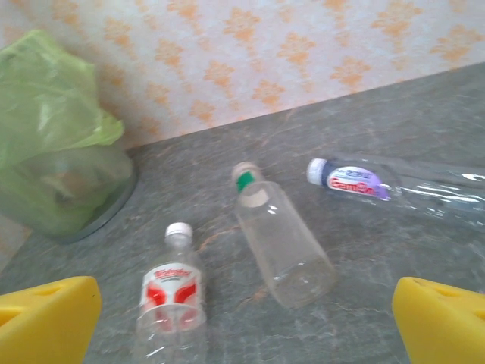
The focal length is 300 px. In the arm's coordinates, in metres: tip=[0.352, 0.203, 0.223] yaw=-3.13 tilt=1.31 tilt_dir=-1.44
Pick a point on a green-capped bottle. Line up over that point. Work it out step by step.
Green-capped bottle: pixel (283, 246)
Spot straight below the gripper: below the image
Gap right in the image ~ -0.027 m
Gap up in the image ~ 0.115 m
Image right, in the arm's axes = (cos(yaw), sin(yaw)) = (cos(-3.13), sin(-3.13)) = (-1.000, -0.012)
Image up, in the arm's axes = (-sin(yaw), cos(yaw)) = (0.012, -1.000)
Move = gap right * image right + gap up * image up = -0.027 * (-1.000, -0.012) + 0.115 * (0.012, -1.000) = (0.028, -0.115) m
New position = tip + move = (0.352, 0.203) + (0.028, -0.115) = (0.380, 0.088) m
Distance to move = sqrt(0.028**2 + (-0.115)**2) = 0.118 m
Lined up before the move (within 0.02 m)? 0.118 >= 0.02, so no
